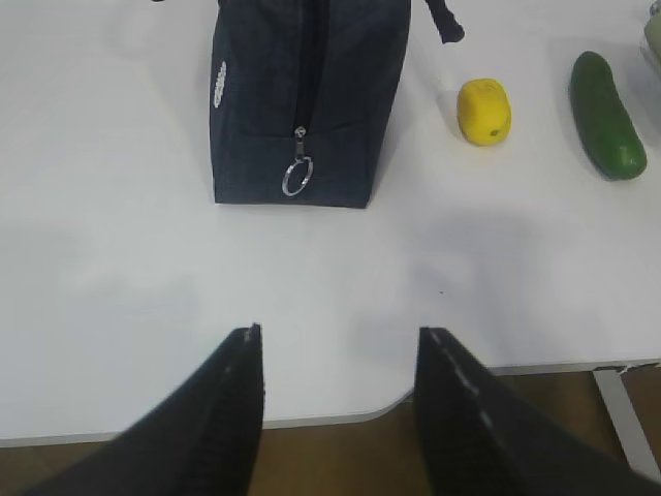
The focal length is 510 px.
Relative to the gripper, the lemon seen at 484,110 is on the right.
Relative to the gripper, the bag seen at 305,93 is on the left.
In the eye-in-hand camera, the up/down gap between the gripper's aim and the bag seen at 305,93 is 3.9 cm up.
In the wrist view, the vertical jog that puts the tool tip in line with the lemon seen at 484,110 is 0.8 cm up.
